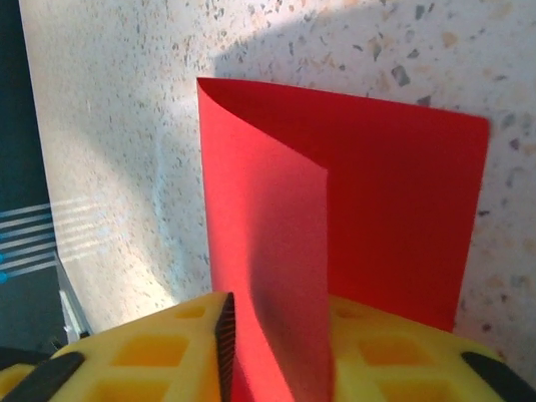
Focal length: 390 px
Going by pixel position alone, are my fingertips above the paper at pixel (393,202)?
No.
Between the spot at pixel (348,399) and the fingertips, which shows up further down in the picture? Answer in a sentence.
The spot at pixel (348,399) is further down in the picture.
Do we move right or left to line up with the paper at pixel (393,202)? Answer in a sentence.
Relative to my fingers, the paper at pixel (393,202) is on my right.
